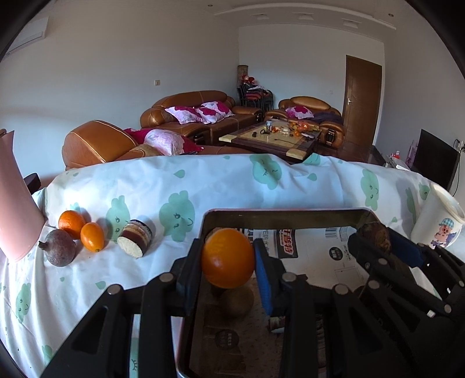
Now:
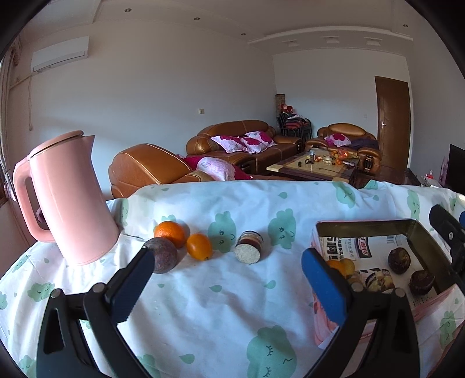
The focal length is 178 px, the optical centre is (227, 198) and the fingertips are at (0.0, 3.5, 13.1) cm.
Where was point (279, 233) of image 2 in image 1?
[174, 220]
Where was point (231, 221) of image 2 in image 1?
[125, 207]
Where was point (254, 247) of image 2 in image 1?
[132, 241]
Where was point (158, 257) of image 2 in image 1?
[53, 251]
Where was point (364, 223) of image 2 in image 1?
[286, 213]
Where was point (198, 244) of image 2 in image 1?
[89, 235]
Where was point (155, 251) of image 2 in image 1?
[50, 246]
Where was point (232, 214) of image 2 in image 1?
[126, 198]
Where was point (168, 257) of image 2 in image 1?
[61, 250]
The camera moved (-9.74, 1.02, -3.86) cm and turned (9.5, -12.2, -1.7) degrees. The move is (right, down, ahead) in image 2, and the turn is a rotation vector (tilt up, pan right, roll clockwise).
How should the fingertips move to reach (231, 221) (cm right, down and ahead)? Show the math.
Same point in image 1: (125, 207)
Lens distortion: too large to triangulate
Depth ≈ 27.3 cm
Right of the camera = (x - centre x) · depth / focal length = (231 - 227) · 27.3 / 178 = 0.6 cm
Down from the camera = (y - centre y) · depth / focal length = (221 - 198) · 27.3 / 178 = 3.5 cm
Offset = (right, down, depth) - fingertips = (0.6, 3.5, 27.3) - (0.0, 3.5, 13.1) = (0.6, 0.0, 14.2) cm
Is that point where the fingertips would close? no
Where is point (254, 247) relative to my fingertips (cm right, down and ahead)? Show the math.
Same point in image 1: (132, 241)
Lens distortion: too large to triangulate
Depth ≈ 20.9 cm
Right of the camera ≈ 3.3 cm
Down from the camera ≈ 5.9 cm
Offset = (right, down, depth) - fingertips = (3.3, 5.9, 20.9) - (0.0, 3.5, 13.1) = (3.3, 2.4, 7.8) cm
Is that point where the fingertips would close? no
